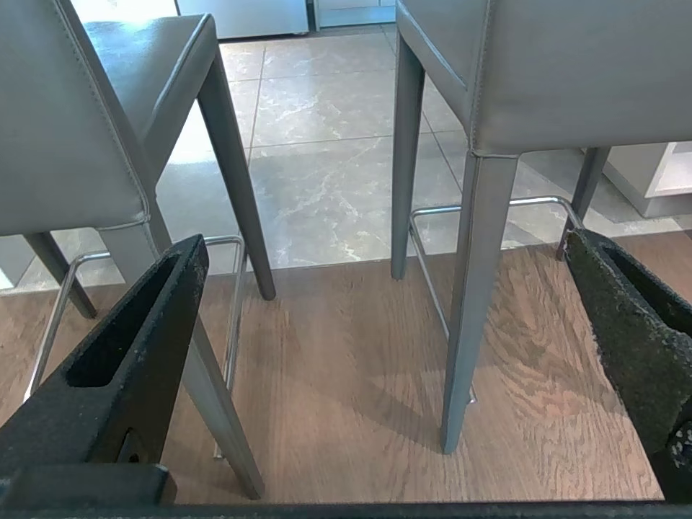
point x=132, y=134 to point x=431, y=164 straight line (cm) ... 112.6
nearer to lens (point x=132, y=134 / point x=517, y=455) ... point x=132, y=134
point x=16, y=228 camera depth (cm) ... 35.8
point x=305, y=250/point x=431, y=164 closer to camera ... point x=305, y=250
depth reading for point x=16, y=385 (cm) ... 89.5
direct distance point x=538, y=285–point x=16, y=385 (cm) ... 106.1
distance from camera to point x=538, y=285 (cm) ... 100.0
